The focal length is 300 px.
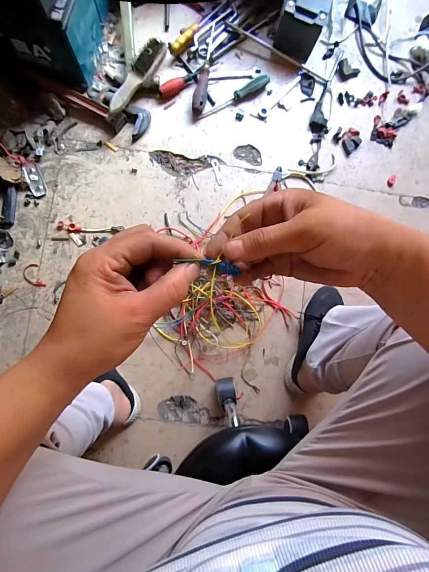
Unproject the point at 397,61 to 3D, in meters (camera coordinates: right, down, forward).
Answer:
(0.470, -0.578, 0.777)

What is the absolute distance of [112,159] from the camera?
69.9 cm

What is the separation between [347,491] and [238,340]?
371 millimetres

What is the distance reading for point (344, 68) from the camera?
753 mm

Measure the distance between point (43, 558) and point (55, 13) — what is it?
2.586ft

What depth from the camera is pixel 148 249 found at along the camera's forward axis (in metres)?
0.210

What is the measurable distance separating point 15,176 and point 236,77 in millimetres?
567

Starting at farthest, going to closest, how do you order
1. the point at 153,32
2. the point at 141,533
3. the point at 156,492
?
the point at 153,32, the point at 156,492, the point at 141,533

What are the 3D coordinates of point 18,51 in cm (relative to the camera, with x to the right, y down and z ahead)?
(-40.9, -48.9, 63.1)

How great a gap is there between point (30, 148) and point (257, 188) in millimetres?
522

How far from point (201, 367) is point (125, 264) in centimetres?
50.8

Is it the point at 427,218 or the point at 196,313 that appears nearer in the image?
the point at 196,313

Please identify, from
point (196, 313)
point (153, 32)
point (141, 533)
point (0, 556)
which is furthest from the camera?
point (153, 32)

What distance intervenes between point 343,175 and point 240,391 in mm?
576

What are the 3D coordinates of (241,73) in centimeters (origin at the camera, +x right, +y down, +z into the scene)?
(6.6, -52.6, 74.7)

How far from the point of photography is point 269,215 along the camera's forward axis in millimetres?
232

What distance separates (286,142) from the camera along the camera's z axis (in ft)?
2.435

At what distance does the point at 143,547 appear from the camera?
0.307 m

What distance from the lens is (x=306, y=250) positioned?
20.9 centimetres

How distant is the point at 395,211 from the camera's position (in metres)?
0.749

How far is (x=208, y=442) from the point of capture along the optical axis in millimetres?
506

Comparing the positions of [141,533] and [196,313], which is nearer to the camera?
[141,533]

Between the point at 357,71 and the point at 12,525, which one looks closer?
the point at 12,525
